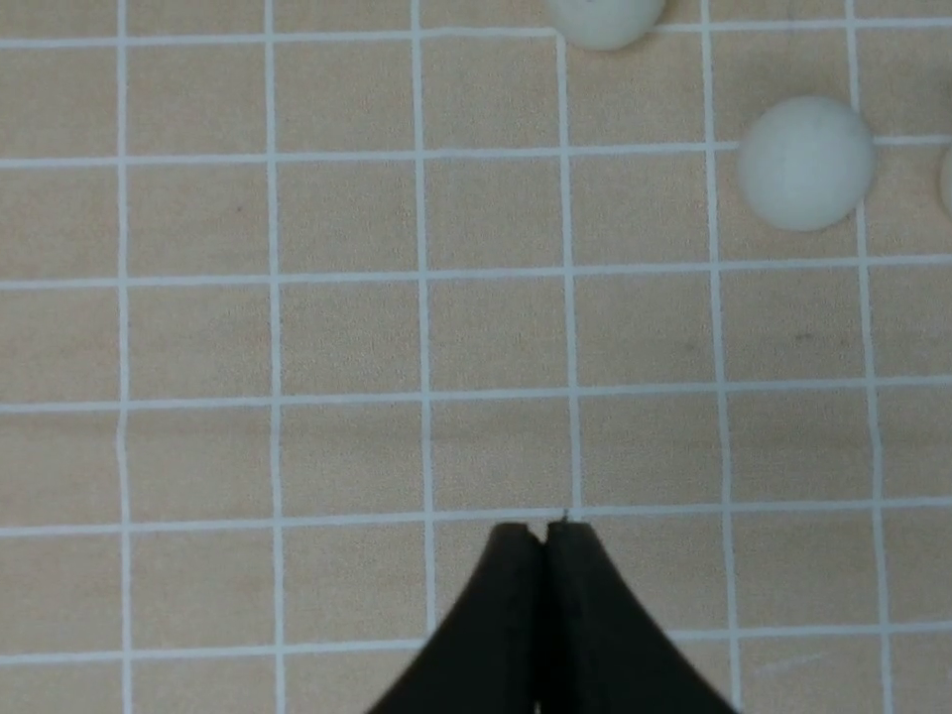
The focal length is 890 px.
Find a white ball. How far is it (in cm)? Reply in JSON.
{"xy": [807, 150], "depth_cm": 25.6}
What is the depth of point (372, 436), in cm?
28.6
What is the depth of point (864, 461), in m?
0.29
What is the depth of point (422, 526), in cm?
28.5
